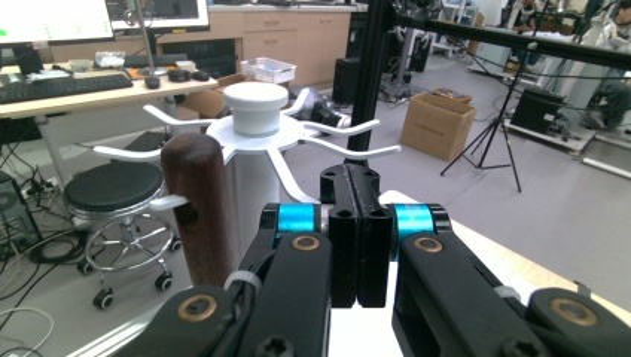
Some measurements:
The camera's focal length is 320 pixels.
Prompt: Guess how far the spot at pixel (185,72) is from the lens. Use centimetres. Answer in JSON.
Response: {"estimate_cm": 146.0}

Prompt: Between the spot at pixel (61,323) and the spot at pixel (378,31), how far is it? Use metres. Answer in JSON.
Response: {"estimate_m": 1.580}

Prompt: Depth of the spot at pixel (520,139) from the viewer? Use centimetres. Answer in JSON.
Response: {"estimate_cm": 281.7}

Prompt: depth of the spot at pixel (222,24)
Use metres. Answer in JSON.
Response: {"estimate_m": 2.403}

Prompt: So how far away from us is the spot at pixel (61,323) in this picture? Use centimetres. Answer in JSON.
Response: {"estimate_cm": 112.7}

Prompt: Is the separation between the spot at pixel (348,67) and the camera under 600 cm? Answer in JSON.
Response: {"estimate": true}

